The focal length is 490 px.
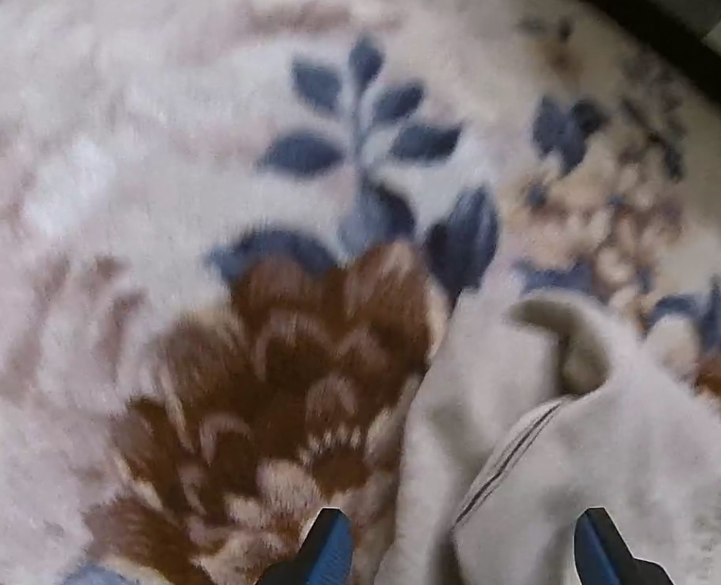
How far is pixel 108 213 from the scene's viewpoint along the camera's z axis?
0.136 meters

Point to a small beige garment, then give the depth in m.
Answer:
(559, 485), 0.123 m

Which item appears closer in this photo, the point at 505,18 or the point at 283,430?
the point at 283,430

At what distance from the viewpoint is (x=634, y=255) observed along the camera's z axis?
19.7 centimetres

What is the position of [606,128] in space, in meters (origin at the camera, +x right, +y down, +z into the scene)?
(0.113, -0.085, 0.206)

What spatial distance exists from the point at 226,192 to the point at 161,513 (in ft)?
0.320

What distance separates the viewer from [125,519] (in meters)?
0.119

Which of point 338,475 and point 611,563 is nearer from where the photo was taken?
point 611,563

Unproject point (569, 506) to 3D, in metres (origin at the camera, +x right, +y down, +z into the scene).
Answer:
(0.060, 0.061, 0.121)

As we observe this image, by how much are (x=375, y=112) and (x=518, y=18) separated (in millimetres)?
103

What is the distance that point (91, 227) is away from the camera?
0.134 m

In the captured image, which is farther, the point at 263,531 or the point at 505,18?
the point at 505,18

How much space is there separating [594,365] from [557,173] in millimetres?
92

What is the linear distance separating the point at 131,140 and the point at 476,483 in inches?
5.96

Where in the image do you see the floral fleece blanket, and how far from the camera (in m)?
(59,246), 0.130 m

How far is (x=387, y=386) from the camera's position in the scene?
15.2 centimetres

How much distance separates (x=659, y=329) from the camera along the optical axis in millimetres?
195

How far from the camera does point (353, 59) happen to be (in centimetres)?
17.1

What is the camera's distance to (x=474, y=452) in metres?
0.133
